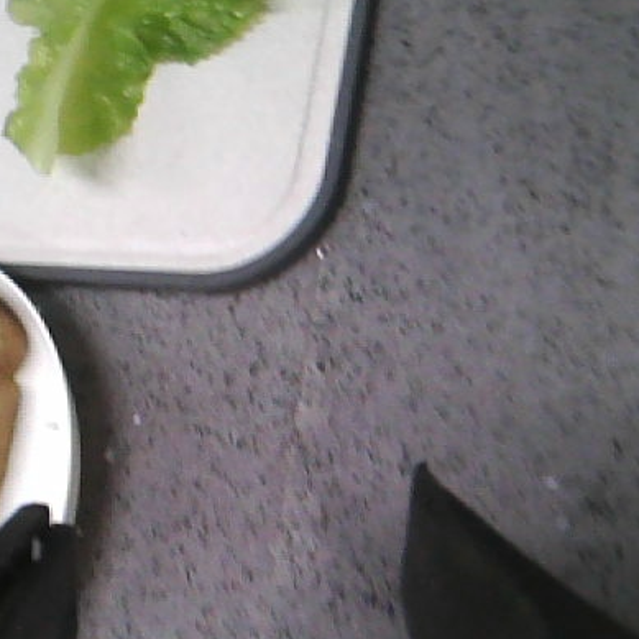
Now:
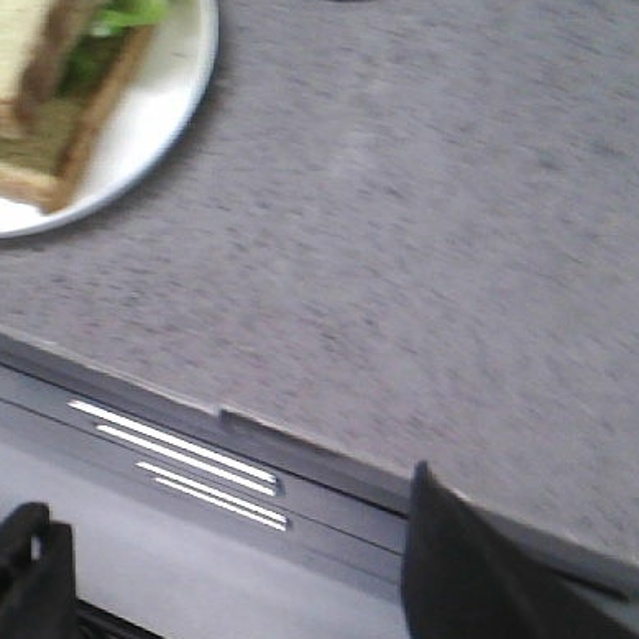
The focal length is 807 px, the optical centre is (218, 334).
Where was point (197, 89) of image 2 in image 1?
[64, 499]
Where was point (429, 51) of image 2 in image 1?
[366, 342]
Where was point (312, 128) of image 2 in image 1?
[235, 501]
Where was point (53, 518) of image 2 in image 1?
on the gripper
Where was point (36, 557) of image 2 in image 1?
on the gripper
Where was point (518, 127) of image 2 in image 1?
[524, 436]
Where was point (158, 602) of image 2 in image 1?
out of view
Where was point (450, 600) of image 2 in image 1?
on the gripper
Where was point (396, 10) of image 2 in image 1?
[309, 290]
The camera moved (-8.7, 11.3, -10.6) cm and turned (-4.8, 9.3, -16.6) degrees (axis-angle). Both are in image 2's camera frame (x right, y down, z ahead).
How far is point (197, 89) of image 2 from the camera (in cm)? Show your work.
In image 1: (64, 499)
Lens distortion: small
Corrected for the turn = (64, 499) rotated by (4.8, -9.3, 16.6) degrees = (-106, 365)
Shift in x = -106 - 197 = -303 px
Pixels from centre = -106 - 218 = -324 px
Depth = (focal length * move right - pixels from centre * move ahead) / shift = (807 * (-8.7) - (-324) * (-10.6)) / (-303) = (-7020.9 - 3434.4) / (-303) = -10455.3 / (-303) = 34.5 cm
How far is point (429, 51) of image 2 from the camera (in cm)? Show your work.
In image 1: (366, 342)
Lens distortion: small
Corrected for the turn = (366, 342) rotated by (4.8, -9.3, 16.6) degrees = (237, 298)
Shift in y = 298 - 51 = 247 px
Pixels from centre = 298 - 334 = -36 px
Depth = (focal length * move down - pixels from centre * move ahead) / shift = (807 * 11.3 - (-36) * (-10.6)) / 247 = (9119.1 - 381.6) / 247 = 8737.5 / 247 = 35.4 cm
